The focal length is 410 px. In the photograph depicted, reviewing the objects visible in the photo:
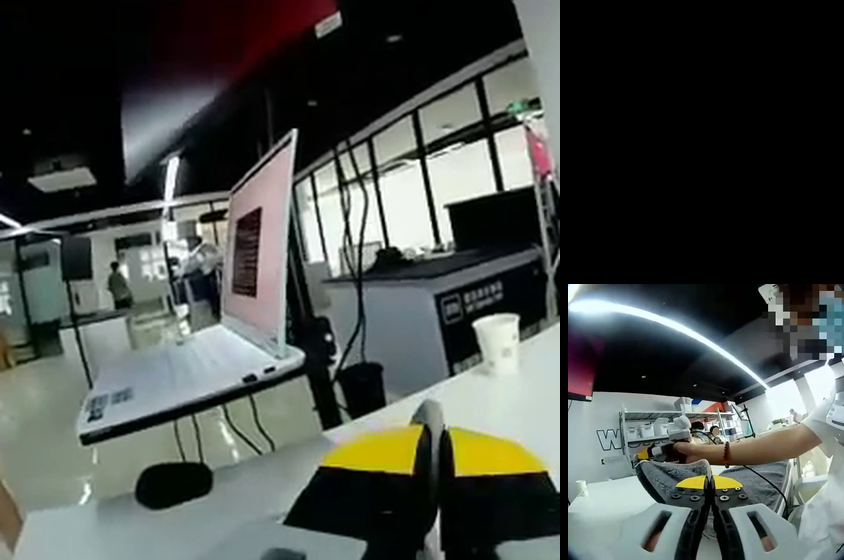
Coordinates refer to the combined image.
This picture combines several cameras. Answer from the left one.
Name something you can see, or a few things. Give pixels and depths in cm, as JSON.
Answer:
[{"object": "paper cup", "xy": [496, 343], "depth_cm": 52.9}]

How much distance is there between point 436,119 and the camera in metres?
3.918

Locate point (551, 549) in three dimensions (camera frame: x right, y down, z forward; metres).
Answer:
(0.040, 0.049, 0.048)

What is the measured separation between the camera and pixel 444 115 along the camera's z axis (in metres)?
3.790

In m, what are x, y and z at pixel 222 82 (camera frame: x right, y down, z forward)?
(-0.079, -0.216, 0.427)

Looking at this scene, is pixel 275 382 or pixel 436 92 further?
pixel 436 92

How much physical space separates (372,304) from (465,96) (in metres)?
2.511

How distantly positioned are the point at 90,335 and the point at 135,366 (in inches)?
126.26

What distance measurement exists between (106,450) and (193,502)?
8.231 feet

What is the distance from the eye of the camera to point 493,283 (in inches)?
81.56

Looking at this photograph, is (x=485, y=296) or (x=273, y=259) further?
(x=485, y=296)

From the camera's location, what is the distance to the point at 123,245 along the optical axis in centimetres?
657.8

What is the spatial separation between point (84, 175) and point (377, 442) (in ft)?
19.846

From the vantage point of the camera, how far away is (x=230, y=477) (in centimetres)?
45.6

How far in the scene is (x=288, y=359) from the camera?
1.425 ft

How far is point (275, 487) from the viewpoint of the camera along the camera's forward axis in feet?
1.355

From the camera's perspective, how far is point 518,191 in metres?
2.769
